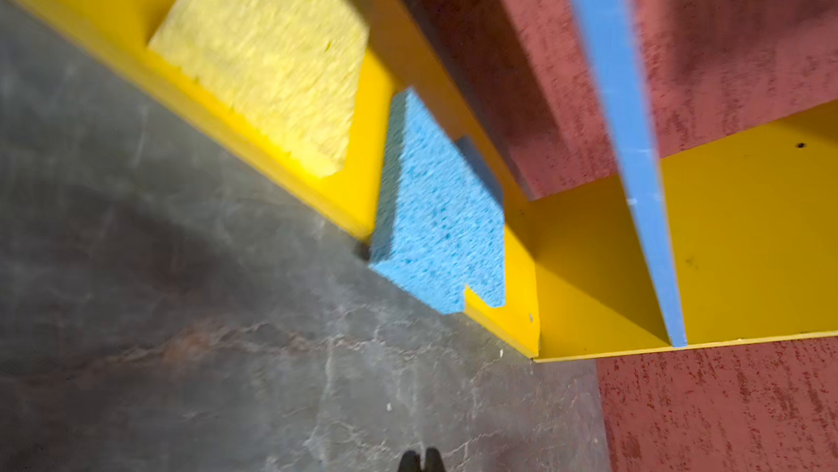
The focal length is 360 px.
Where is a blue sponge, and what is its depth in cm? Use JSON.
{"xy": [437, 240], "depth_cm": 22.6}
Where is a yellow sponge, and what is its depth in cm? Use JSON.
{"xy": [262, 30], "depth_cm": 14.2}
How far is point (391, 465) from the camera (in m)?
0.19
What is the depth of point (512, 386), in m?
0.35
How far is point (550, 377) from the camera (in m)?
0.45
